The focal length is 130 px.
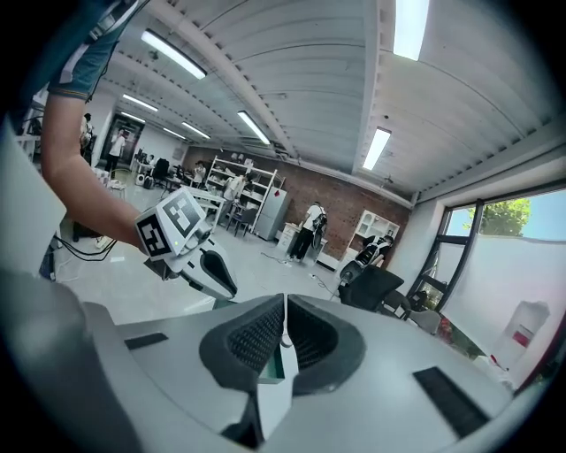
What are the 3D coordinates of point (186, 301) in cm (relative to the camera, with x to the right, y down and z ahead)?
(-96.2, 69.6, 100.2)

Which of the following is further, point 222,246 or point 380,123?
point 222,246

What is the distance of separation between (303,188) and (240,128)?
281.0cm

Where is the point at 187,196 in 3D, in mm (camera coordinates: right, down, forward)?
(-150, -48, 172)

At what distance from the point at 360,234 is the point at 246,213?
2.951 m

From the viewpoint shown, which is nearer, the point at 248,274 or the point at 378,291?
the point at 378,291

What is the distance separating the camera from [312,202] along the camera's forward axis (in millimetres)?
3937

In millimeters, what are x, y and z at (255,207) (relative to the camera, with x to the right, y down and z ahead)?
(-971, -647, 4004)

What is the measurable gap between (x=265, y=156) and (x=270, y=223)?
99.87 inches

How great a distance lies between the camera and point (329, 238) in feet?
12.352

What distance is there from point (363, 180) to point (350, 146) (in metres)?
1.007

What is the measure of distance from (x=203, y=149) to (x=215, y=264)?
723.8 cm

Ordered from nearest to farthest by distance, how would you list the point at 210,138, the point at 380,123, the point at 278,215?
the point at 380,123
the point at 278,215
the point at 210,138

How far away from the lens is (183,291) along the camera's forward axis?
1086mm

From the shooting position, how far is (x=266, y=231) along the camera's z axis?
3848mm

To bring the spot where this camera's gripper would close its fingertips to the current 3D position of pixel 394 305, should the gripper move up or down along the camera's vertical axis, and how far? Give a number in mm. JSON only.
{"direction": "down", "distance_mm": 1192}

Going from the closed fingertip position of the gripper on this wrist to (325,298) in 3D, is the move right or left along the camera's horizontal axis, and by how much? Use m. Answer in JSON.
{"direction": "right", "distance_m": 0.669}

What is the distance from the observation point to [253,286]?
67.80 inches

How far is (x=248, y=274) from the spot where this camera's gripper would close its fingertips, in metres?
2.031

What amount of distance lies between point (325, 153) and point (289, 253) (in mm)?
2898

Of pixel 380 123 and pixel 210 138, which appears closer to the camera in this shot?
pixel 380 123

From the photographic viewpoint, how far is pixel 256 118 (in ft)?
8.844

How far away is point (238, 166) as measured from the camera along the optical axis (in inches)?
172.62

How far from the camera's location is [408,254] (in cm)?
244.4

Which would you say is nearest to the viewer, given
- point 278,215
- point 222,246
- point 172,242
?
point 172,242

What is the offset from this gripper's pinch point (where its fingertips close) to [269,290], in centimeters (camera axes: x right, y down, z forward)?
(-23.9, 82.4, 166.6)

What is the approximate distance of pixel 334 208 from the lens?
12.195 ft
